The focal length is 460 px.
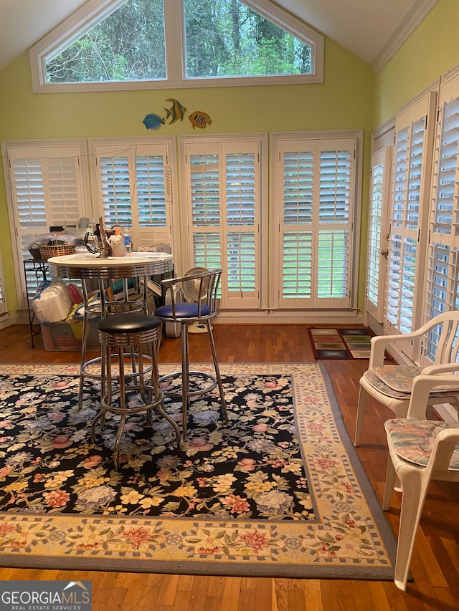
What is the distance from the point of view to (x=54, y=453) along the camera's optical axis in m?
2.48

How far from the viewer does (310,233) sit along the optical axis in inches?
196

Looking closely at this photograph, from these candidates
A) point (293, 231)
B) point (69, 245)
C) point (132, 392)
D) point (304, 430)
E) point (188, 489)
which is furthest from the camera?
point (293, 231)

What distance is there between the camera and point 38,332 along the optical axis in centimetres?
497

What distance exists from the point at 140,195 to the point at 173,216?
1.39 ft

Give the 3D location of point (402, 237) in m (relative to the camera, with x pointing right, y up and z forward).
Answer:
(1.37, 0.54, 3.59)

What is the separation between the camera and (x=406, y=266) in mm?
3479

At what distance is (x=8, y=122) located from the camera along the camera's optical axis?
16.5 feet

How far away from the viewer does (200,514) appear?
6.45 feet

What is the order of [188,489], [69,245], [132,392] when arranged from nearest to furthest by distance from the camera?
[188,489]
[132,392]
[69,245]

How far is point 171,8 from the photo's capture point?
468cm

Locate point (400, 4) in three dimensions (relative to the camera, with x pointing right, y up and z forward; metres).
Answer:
(1.22, 2.15, 3.24)

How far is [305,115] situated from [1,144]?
3.35 meters

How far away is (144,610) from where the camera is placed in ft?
4.96

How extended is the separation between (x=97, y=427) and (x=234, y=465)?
956mm

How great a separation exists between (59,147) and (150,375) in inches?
118

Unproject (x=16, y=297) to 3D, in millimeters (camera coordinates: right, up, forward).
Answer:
(-2515, 93, 5383)

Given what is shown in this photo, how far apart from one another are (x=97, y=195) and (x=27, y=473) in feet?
11.5

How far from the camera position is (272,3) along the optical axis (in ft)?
15.2

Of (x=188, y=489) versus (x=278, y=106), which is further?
(x=278, y=106)

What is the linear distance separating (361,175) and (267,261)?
1.35m

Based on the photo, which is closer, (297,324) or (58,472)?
(58,472)

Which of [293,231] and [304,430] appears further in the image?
[293,231]
